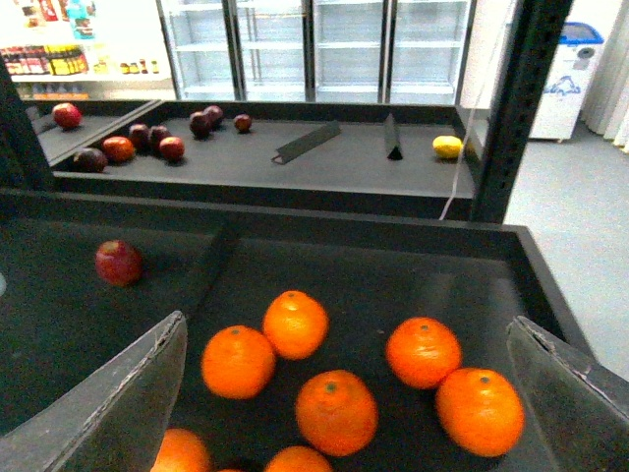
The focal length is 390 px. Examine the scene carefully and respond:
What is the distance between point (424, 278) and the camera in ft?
2.424

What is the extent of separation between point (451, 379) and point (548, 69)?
505 millimetres

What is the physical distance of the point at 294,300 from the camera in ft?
1.825

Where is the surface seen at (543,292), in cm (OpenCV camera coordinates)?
(36.7, 8.3, 62.3)

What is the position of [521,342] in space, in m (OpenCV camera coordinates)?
(0.051, 0.025, 0.095)

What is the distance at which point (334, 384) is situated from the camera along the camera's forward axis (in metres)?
0.441

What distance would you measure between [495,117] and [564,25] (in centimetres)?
15.7

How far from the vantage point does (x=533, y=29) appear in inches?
22.83

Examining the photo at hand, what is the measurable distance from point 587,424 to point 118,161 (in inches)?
53.46

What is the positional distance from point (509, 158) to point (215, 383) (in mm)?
622

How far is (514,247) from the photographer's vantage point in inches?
29.64

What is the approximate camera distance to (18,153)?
3.041 ft

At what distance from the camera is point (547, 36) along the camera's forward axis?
0.592 m

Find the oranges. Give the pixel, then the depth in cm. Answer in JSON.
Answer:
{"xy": [336, 411], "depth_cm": 41.7}

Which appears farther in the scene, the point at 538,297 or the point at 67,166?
the point at 67,166

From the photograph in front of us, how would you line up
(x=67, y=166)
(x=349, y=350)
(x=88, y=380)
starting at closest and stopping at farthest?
(x=88, y=380)
(x=349, y=350)
(x=67, y=166)

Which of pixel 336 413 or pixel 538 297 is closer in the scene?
pixel 336 413

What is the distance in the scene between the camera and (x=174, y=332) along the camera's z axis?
0.089 metres
